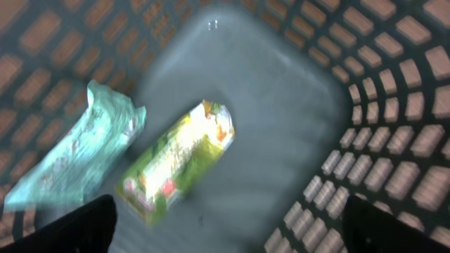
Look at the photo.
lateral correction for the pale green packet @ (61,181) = left
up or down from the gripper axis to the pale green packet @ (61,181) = down
